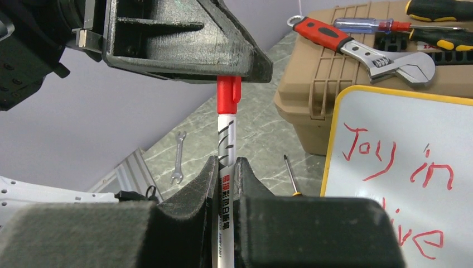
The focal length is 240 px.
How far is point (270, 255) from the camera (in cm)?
3.0
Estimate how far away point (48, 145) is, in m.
0.60
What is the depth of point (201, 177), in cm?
11.0
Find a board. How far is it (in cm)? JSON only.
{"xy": [399, 159], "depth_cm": 27.8}
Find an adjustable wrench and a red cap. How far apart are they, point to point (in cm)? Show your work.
Adjustable wrench: pixel (411, 65), depth ≈ 28.9 cm
Red cap: pixel (228, 83), depth ≈ 13.0 cm
Gap across the image ≈ 21.9 cm
Depth gap = 28.9 - 13.0 = 15.9 cm
Distance = √(gap across the image² + depth gap²) = √(21.9² + 15.9²) = 27.1 cm
